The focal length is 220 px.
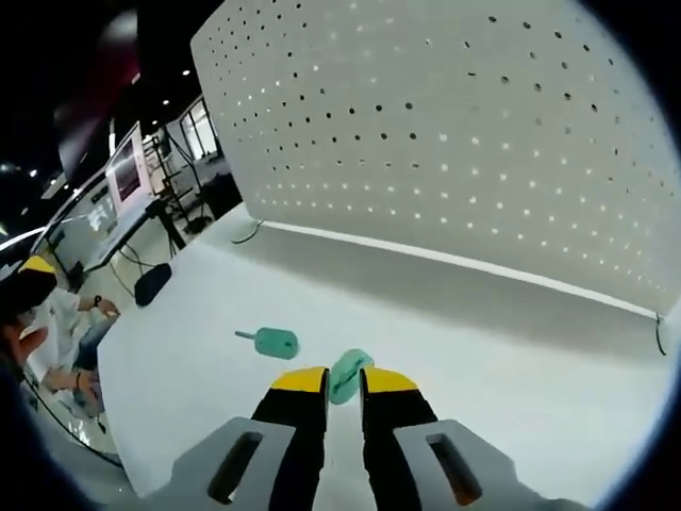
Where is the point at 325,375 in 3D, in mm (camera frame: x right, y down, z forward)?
(-9, 51, 94)

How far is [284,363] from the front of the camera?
172mm

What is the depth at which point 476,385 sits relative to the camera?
12.3cm

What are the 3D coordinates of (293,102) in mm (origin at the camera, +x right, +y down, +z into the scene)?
(-52, -163, 181)

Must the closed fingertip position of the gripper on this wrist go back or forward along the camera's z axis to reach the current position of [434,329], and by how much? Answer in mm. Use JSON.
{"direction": "forward", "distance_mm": 40}

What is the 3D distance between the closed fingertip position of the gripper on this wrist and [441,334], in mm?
75

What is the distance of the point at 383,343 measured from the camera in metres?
0.170

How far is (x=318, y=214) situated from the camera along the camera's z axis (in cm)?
27.8

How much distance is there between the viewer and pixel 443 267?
0.215m

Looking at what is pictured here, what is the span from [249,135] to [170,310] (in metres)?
0.271

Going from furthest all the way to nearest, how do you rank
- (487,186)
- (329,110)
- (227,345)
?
(227,345) > (329,110) > (487,186)

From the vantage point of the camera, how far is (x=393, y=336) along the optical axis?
172 millimetres

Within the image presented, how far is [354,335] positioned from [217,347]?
14.2 centimetres

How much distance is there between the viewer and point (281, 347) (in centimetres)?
17.6

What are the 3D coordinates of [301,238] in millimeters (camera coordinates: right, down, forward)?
(-59, -34, 308)

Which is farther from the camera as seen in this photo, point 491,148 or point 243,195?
point 243,195

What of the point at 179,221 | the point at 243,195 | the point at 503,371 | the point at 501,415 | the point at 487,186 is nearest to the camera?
the point at 501,415

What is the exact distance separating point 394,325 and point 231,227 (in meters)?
0.367

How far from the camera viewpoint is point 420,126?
145 mm

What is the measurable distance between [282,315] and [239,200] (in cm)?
243.3

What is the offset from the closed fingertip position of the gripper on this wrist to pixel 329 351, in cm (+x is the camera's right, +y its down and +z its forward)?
(-2.3, 1.7, 4.6)

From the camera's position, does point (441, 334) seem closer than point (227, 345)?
Yes

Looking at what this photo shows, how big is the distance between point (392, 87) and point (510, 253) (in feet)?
0.586

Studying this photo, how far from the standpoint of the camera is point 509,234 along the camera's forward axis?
160 mm

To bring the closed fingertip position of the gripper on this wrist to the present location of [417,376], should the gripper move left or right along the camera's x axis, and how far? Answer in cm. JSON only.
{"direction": "right", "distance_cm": 4.2}

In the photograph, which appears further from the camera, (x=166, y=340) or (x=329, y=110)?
(x=166, y=340)

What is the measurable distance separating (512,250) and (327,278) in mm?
192
